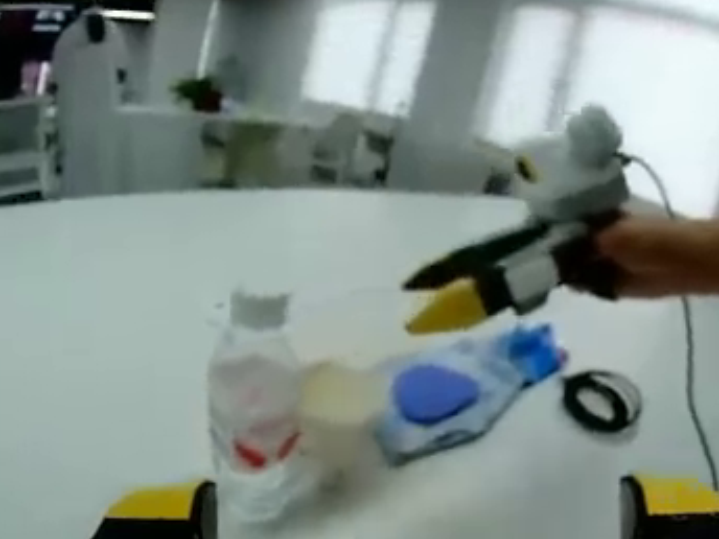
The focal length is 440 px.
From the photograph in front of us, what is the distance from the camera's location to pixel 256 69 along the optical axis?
5189 millimetres

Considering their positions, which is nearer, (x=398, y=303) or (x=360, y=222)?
(x=398, y=303)

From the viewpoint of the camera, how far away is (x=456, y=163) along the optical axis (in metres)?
2.135

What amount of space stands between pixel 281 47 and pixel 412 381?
516.8 centimetres

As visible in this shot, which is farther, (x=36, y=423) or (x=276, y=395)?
(x=36, y=423)

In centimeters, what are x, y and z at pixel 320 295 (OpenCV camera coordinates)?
(-5.6, 3.7, 64.2)

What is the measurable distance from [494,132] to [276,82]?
9.849ft

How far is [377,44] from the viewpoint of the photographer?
141.12 inches

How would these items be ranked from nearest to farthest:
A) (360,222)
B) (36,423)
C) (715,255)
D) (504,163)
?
(715,255) < (36,423) < (360,222) < (504,163)

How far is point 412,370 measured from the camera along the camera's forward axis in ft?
1.576

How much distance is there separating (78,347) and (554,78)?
2853mm

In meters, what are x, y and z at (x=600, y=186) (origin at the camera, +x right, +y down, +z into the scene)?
(0.159, -0.058, 0.262)

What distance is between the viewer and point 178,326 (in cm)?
49.7

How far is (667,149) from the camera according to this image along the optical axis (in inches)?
77.34

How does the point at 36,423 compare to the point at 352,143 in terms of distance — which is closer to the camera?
the point at 36,423

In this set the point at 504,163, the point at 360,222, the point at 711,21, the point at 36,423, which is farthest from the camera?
the point at 504,163

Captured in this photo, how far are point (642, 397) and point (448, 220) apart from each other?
78.9 cm

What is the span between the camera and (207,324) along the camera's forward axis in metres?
0.513

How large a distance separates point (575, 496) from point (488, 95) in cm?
296.1

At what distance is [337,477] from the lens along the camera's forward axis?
0.335m

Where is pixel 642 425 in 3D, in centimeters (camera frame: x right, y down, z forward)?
(35.6, 19.5, 45.4)

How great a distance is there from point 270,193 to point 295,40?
413.7 cm

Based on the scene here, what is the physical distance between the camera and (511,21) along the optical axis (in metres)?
2.615
